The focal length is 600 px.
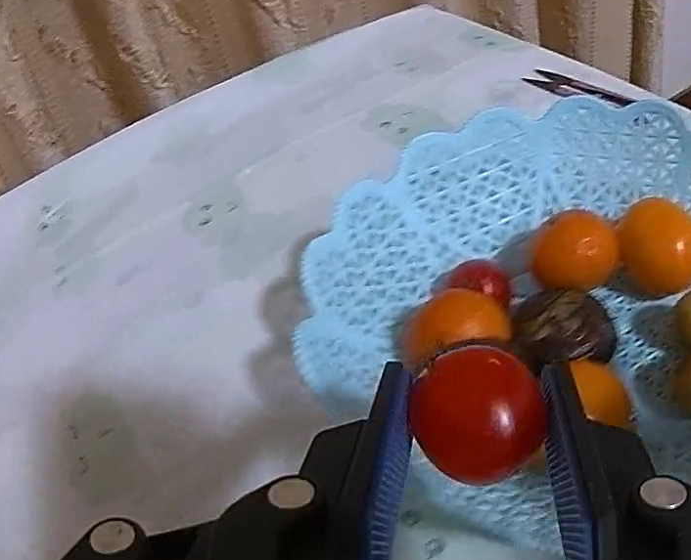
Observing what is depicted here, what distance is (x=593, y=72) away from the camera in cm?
39.0

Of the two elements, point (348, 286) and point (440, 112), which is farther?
point (440, 112)

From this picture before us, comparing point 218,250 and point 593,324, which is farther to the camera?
point 218,250

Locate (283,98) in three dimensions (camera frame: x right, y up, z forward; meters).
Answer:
(-0.051, 0.138, 0.451)

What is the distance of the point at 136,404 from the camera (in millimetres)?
279

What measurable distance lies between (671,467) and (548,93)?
0.926ft

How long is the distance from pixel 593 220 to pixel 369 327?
102 millimetres

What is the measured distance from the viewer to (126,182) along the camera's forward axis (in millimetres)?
422

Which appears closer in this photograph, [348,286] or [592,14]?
[348,286]

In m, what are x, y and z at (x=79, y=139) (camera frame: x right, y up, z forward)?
(-0.338, 0.163, 0.687)

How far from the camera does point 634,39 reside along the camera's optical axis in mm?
876

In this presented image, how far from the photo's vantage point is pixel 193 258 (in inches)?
13.52

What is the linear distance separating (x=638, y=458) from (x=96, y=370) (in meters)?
0.281

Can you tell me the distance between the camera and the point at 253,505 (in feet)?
0.270

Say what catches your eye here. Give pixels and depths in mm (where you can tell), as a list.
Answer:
- dark brown fruit [567, 329]: 210 mm
- pale patterned cloth [141, 364]: 296 mm
- red tomato [479, 412]: 108 mm
- smaller red fruit [479, 280]

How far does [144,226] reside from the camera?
14.95 inches

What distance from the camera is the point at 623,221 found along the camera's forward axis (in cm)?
23.5

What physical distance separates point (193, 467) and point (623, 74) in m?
0.943
